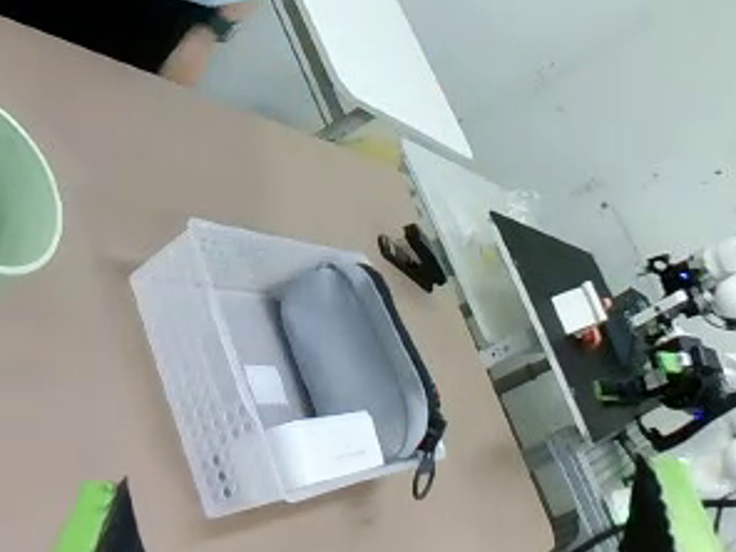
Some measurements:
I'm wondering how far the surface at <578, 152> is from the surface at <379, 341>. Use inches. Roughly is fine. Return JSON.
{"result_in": 112}

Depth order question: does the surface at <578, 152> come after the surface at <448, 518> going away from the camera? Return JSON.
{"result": true}

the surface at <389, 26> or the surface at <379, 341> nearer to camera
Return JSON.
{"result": "surface at <379, 341>"}

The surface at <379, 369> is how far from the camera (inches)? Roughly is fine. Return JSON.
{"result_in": 31}

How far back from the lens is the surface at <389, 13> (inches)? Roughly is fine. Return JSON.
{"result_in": 69}

